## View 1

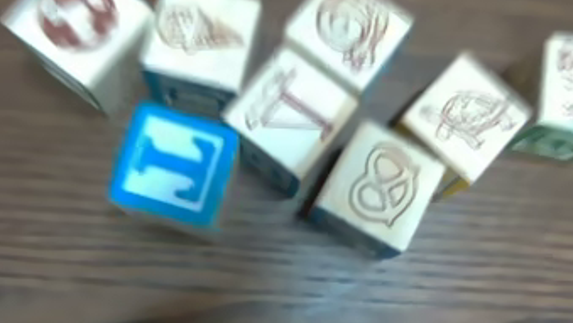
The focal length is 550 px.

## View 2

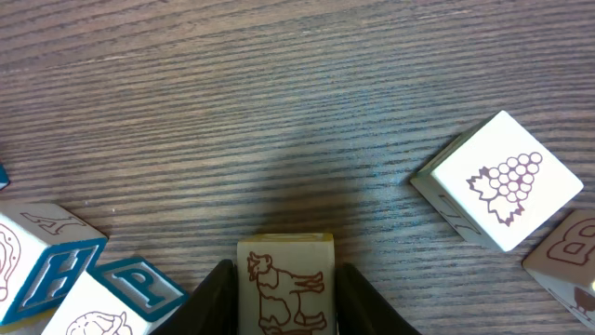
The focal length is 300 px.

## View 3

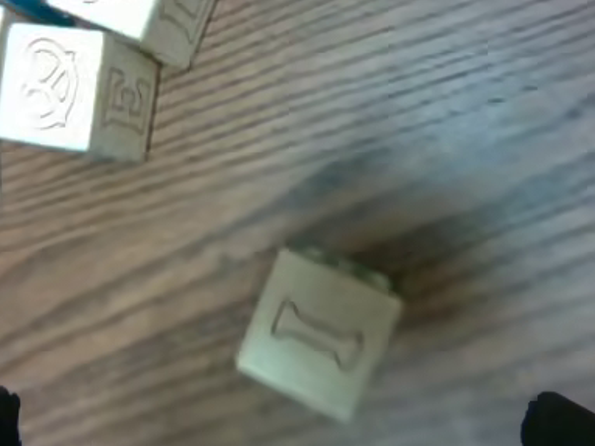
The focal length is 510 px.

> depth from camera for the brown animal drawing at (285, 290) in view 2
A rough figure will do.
Looks like 8 centimeters.
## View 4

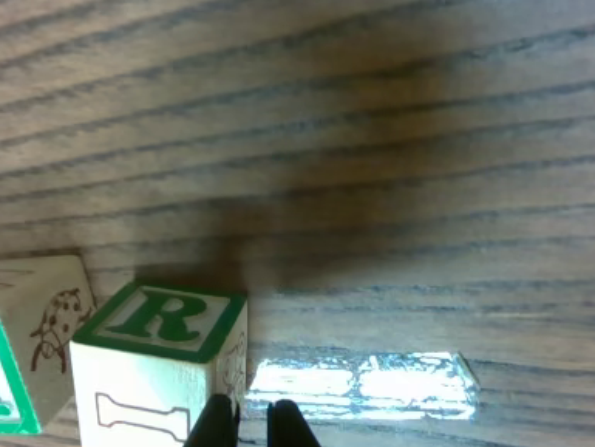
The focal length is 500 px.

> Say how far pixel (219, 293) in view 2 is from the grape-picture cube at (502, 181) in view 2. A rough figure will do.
Estimated: 8 centimeters.
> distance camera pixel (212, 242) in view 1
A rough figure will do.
I'd estimate 18 centimeters.
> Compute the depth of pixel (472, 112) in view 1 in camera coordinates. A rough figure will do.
Around 17 centimeters.
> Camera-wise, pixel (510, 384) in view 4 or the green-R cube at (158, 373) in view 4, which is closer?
The green-R cube at (158, 373) in view 4, by the look of it.
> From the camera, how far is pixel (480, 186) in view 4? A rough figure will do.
It's roughly 10 centimeters from the lens.
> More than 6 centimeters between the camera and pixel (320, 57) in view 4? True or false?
True.
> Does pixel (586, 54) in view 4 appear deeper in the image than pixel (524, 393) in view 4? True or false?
False.
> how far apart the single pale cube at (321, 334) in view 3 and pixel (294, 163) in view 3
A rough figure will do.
That's roughly 5 centimeters.
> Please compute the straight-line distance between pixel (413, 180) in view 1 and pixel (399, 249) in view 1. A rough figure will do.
roughly 2 centimeters
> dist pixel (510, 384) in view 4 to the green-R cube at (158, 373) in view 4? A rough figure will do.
About 8 centimeters apart.
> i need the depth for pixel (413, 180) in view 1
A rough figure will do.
16 centimeters from the camera.
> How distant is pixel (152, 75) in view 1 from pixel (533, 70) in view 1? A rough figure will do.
Approximately 12 centimeters.
